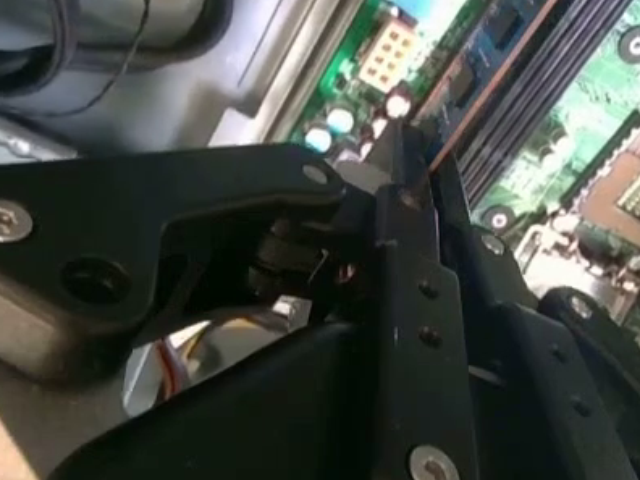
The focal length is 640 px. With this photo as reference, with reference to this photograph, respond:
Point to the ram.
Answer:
(511, 21)

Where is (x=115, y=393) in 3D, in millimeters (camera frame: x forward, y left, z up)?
(74, 22, -17)

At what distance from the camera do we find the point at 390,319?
83 mm

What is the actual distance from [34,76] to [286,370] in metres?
0.15

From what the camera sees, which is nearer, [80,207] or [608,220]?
[80,207]

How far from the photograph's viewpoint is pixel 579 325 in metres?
0.11

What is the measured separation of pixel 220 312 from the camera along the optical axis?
106 mm

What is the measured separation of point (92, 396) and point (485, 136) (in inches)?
6.23

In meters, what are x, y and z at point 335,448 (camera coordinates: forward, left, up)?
(0.072, -0.002, -0.023)

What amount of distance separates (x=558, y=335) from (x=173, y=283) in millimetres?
57

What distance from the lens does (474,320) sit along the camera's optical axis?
0.340ft

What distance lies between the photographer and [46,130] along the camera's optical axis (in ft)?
0.76

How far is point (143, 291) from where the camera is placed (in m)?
0.07

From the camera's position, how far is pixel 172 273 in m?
0.09

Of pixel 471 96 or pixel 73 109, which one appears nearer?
pixel 471 96

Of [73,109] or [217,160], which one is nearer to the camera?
[217,160]

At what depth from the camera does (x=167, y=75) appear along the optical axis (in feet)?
0.71

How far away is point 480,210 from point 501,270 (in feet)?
0.36
